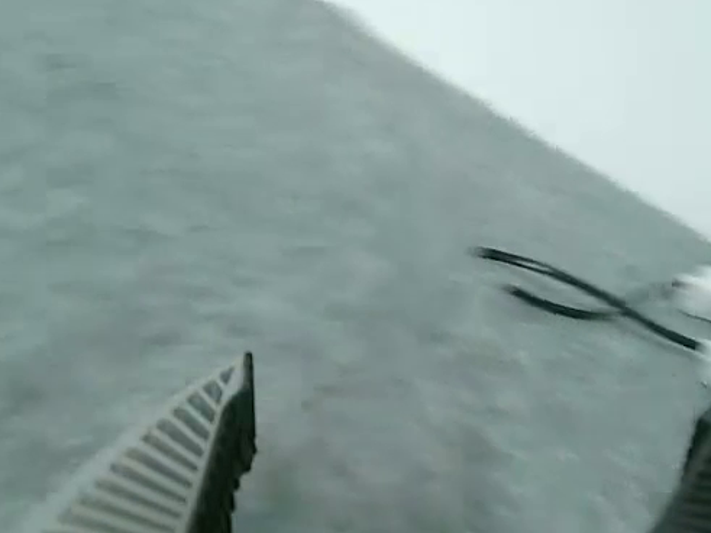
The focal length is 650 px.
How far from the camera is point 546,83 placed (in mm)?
427

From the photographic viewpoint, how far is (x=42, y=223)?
0.224 meters

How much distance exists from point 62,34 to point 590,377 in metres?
0.289

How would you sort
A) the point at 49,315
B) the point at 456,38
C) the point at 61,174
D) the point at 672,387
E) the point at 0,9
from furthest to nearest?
the point at 456,38 → the point at 672,387 → the point at 0,9 → the point at 61,174 → the point at 49,315

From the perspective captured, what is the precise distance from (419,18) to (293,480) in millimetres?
318

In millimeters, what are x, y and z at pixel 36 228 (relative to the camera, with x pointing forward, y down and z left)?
(221, -13, 110)

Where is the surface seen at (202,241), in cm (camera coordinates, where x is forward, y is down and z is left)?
(25.2, -1.0, 6.0)

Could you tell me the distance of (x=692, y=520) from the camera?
0.087m

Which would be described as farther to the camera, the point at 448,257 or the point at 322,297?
the point at 448,257

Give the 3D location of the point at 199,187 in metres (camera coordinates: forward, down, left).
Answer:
(0.269, -0.033, 0.065)

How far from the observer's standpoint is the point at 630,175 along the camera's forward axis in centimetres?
45.0

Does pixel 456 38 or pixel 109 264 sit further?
pixel 456 38

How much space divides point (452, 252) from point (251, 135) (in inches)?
4.44

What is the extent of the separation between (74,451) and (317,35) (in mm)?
294

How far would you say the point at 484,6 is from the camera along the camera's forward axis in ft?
1.342

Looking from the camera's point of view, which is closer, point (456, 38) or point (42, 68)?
point (42, 68)

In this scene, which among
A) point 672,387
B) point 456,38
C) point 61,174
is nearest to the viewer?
point 61,174

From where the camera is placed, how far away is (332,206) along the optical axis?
0.992ft

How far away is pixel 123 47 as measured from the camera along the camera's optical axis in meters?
0.306

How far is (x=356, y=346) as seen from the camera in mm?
255

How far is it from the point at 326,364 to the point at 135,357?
7.0cm

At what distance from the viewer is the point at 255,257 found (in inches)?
10.22

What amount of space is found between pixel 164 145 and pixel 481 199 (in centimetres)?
17.7
